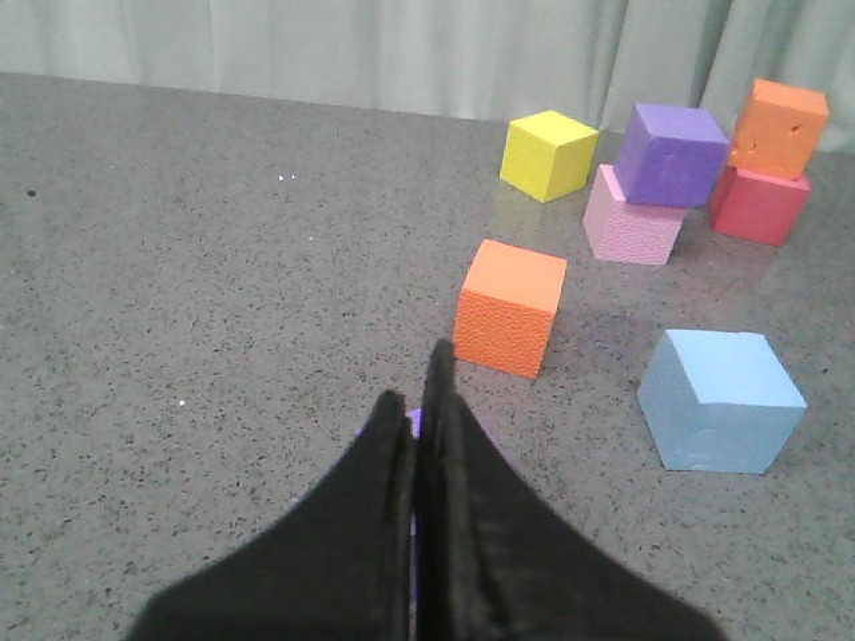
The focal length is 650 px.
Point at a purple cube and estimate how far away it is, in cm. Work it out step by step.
Location: (672, 156)
Edges: (620, 151), (725, 161)
Apparent size = √((725 - 620)² + (161 - 151)²) = 105 px
Physical size ≈ 7.8 cm
Distance = focal length × physical size / apparent size = 650 × 7.8 / 105 = 48.3 cm
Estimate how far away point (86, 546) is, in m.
0.32
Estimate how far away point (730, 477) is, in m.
0.39
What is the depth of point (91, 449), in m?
0.36
